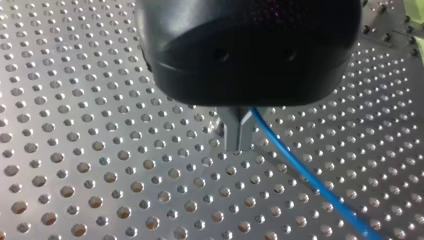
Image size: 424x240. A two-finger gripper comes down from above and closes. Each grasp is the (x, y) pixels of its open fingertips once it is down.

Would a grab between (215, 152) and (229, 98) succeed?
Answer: No

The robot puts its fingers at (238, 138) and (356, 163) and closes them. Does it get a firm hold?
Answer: Yes

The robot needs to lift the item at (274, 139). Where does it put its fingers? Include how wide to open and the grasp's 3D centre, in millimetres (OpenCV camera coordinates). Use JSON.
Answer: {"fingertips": [[240, 139], [349, 171]], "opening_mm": 85, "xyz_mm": [60, 19, 227]}

